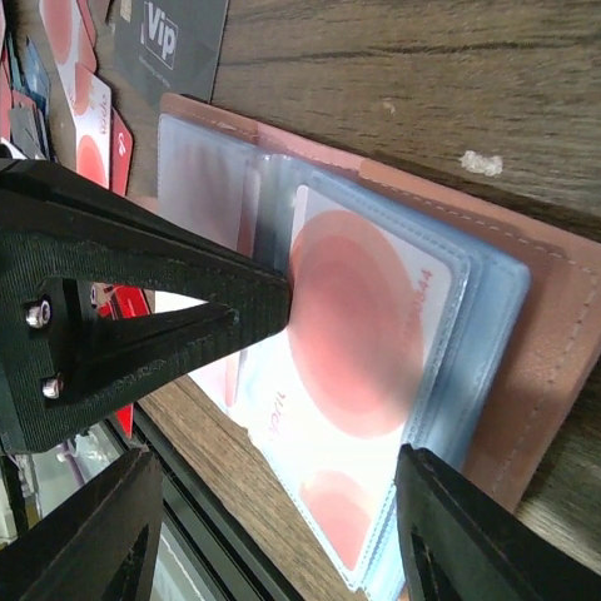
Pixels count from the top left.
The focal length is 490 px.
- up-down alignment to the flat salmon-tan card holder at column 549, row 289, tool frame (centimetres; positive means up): +3.8
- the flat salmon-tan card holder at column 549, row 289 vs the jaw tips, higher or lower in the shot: higher
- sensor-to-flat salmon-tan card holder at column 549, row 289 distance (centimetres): 8.3
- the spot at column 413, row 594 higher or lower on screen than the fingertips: lower
